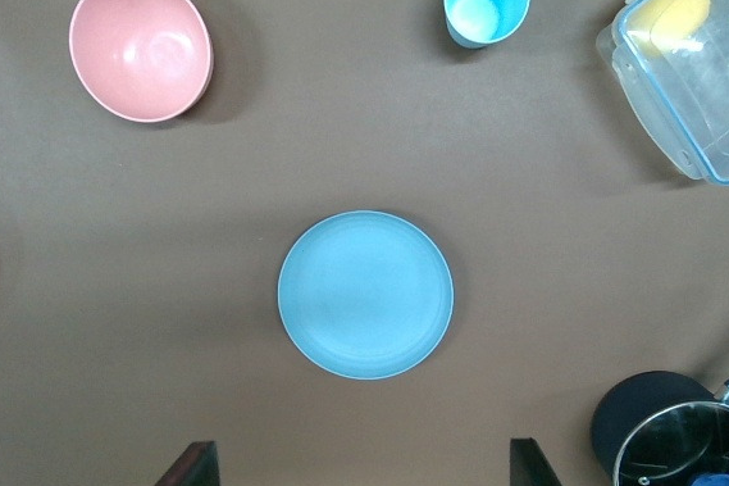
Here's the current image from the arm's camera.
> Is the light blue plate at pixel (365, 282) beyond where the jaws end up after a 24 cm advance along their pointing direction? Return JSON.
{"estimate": true}
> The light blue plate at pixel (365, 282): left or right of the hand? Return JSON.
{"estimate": "left"}
